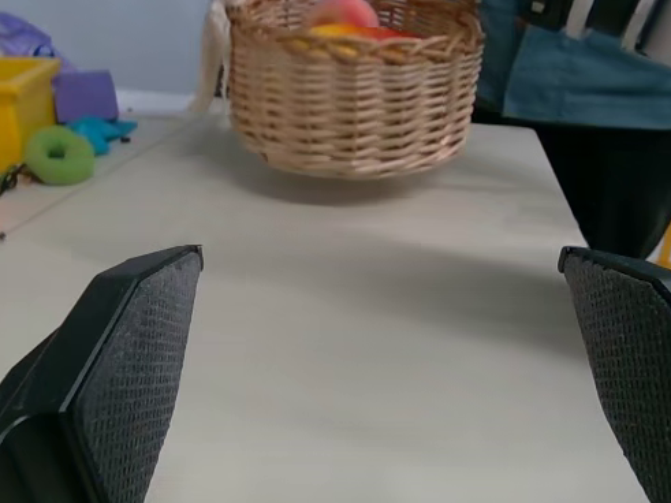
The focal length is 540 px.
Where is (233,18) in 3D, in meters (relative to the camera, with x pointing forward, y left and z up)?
(0.370, 0.072, 0.164)

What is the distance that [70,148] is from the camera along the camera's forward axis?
1.455 ft

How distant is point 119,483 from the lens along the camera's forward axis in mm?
68

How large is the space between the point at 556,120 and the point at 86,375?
73.7 cm

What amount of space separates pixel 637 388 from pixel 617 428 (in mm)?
10

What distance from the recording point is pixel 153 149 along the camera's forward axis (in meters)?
0.514

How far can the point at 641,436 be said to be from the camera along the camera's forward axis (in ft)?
0.256

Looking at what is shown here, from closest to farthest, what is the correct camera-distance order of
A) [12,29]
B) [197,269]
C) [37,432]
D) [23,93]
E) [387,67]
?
[37,432]
[197,269]
[387,67]
[23,93]
[12,29]

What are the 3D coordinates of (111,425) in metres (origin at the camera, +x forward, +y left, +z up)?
(0.066, 0.027, -0.021)

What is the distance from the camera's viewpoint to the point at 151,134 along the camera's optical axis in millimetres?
557

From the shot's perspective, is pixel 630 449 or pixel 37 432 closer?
pixel 37 432

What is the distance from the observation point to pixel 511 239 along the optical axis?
0.378 metres

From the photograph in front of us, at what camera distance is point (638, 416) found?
0.079 meters

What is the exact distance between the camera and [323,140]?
1.186 ft

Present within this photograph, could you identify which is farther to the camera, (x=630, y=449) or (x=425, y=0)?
(x=425, y=0)

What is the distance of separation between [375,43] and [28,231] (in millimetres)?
261

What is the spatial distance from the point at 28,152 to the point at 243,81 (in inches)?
7.57

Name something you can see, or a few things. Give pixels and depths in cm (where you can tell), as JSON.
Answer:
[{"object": "person", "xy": [607, 60]}, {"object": "basket", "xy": [354, 101], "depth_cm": 34.7}]
